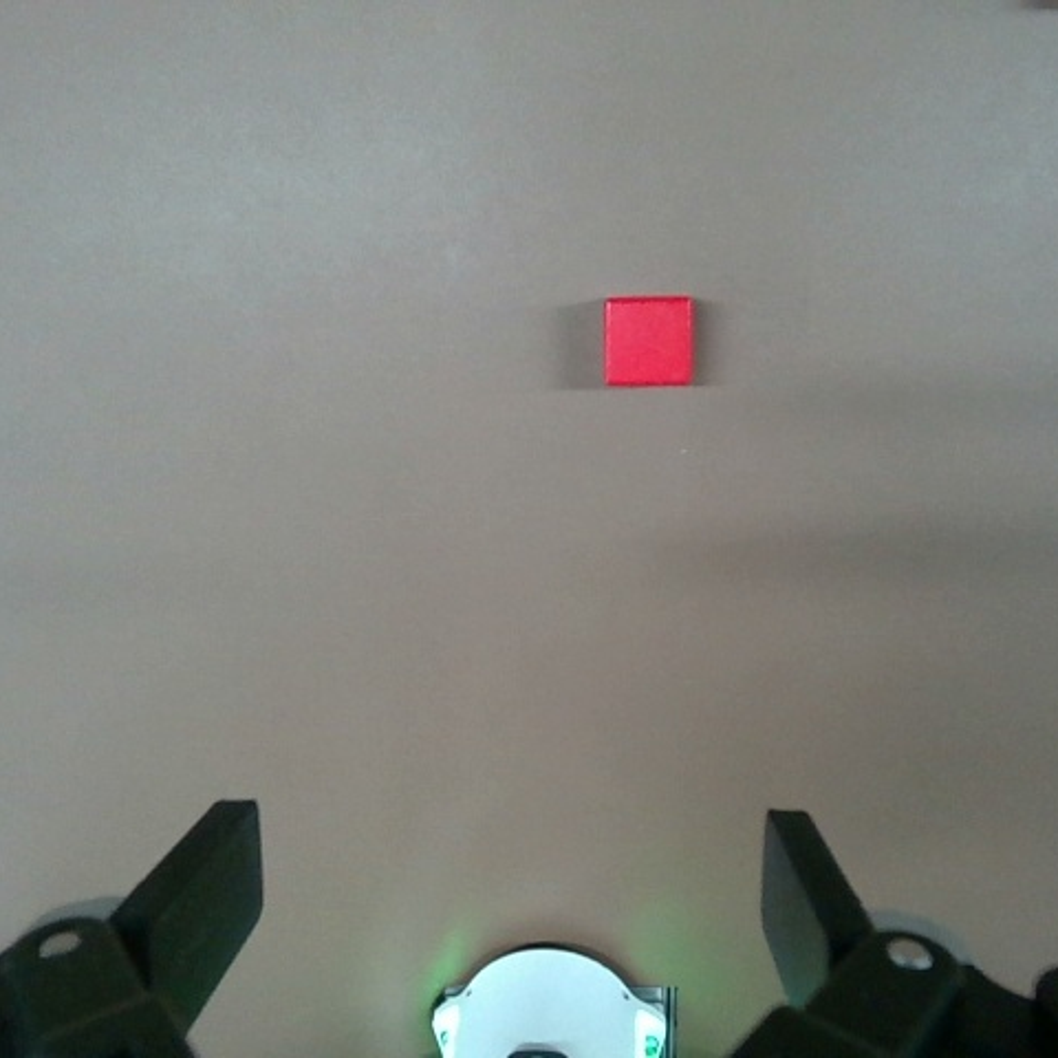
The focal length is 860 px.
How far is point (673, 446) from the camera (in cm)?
55.8
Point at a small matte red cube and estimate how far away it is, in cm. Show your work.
Position in the image: (644, 329)
Opposite edges: (649, 296), (649, 384)
Size in pixels = 384 - 296 = 88 px
Physical size ≈ 5.0 cm
Depth = focal length × physical size / size in pixels = 860 × 5.0 / 88 = 48.9 cm
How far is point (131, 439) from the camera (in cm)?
57.7
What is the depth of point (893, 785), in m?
0.62
